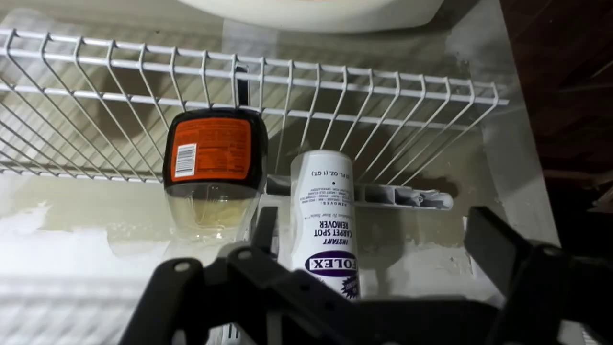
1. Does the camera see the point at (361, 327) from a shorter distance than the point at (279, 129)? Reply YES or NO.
YES
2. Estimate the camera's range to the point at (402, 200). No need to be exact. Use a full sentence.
In camera coordinates, the point at (402, 200) has a depth of 56 centimeters.
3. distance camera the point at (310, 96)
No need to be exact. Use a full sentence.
From the lens, the point at (310, 96) is about 71 centimeters away.
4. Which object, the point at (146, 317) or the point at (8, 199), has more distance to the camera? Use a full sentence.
Ranking the point at (146, 317) and the point at (8, 199) by depth, the farther comes out as the point at (8, 199).
